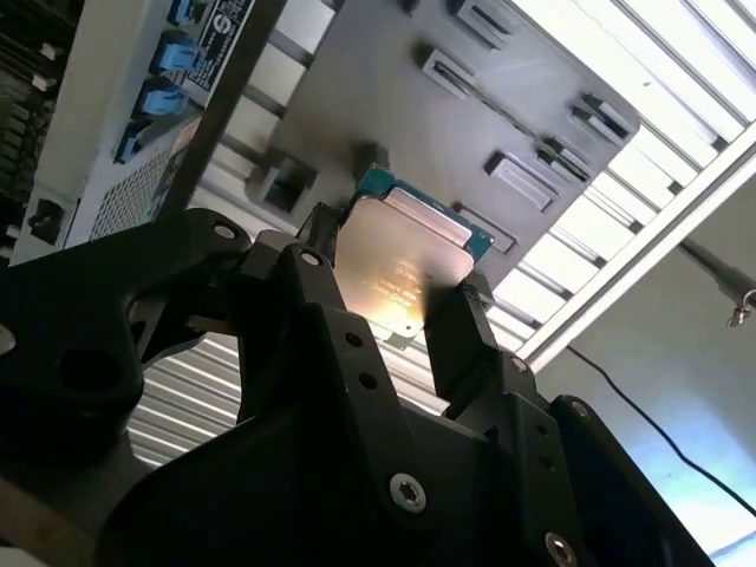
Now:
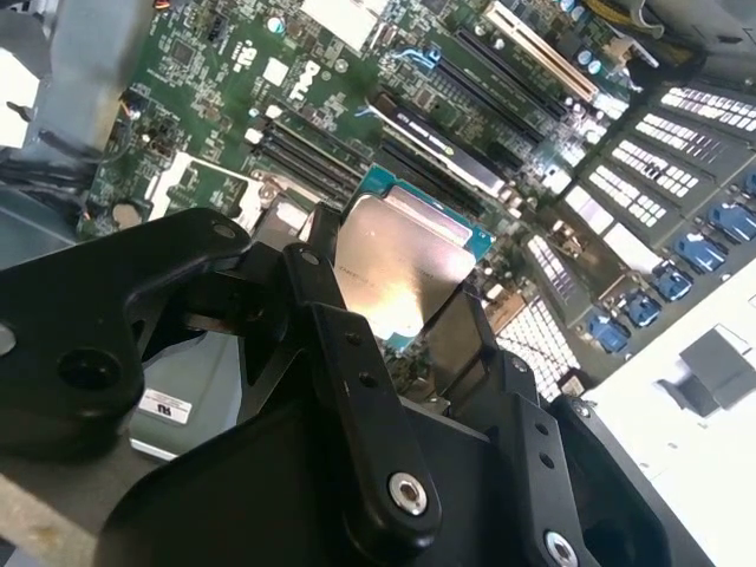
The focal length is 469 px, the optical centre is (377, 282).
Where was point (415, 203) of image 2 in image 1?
moved
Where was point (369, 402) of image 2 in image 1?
on the gripper
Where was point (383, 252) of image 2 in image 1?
moved
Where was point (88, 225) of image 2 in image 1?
out of view
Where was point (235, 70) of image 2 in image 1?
out of view
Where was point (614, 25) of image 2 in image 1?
out of view
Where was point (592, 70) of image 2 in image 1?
out of view
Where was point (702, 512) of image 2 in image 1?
hidden
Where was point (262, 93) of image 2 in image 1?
out of view
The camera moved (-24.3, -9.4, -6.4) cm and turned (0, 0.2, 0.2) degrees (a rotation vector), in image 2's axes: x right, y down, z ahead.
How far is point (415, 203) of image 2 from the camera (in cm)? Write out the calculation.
In image 1: it moved, so can't triangulate
Depth by eye ≈ 13.7 cm
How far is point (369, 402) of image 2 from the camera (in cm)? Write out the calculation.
In image 1: it moves with the camera, so can't triangulate
Depth by eye ≈ 7.4 cm
